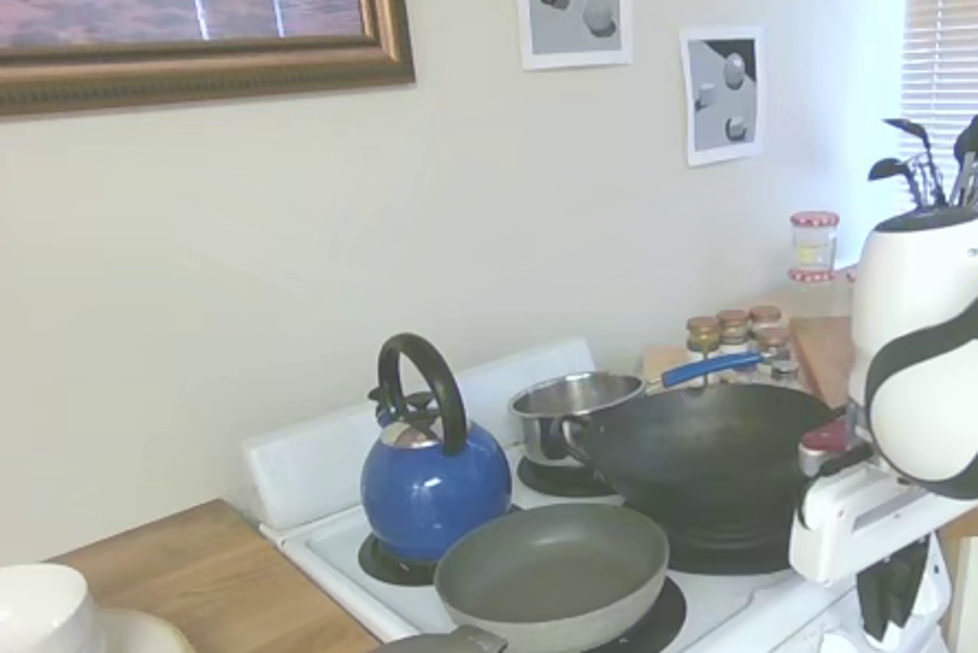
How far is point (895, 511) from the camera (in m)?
0.640
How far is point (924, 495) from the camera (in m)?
0.653
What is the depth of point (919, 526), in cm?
66.4
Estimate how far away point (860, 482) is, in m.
0.612
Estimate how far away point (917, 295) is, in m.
0.551
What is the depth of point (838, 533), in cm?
61.1
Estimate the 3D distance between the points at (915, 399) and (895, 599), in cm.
28.7
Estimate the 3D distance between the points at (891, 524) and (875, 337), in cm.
15.1
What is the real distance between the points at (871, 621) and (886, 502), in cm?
14.1
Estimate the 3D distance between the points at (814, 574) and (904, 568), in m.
0.114
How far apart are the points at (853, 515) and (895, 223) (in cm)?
20.5
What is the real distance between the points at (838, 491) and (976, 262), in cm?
17.7
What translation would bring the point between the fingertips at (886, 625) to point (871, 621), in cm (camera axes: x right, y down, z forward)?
-1.4, -0.4, -0.3
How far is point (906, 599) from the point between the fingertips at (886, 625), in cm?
3.5
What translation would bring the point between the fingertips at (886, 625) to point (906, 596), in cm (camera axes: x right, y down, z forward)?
0.9, -2.9, -2.2
